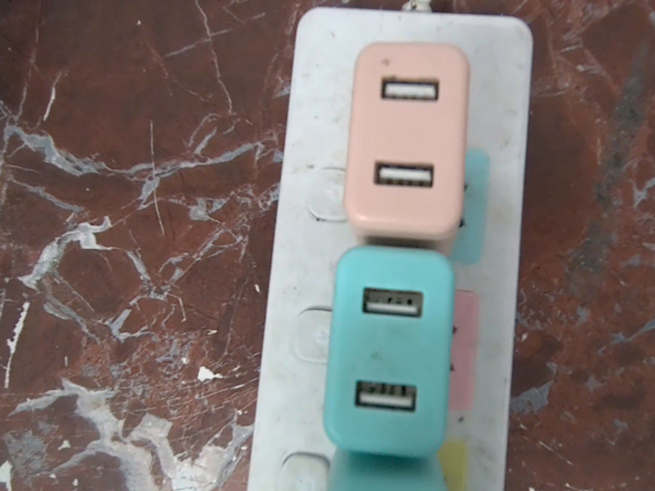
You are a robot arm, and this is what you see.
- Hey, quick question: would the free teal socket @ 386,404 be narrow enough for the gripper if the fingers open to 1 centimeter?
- no
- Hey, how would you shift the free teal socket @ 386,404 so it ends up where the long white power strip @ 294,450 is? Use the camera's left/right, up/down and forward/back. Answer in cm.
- left 2.8 centimeters / down 2.5 centimeters / forward 4.5 centimeters
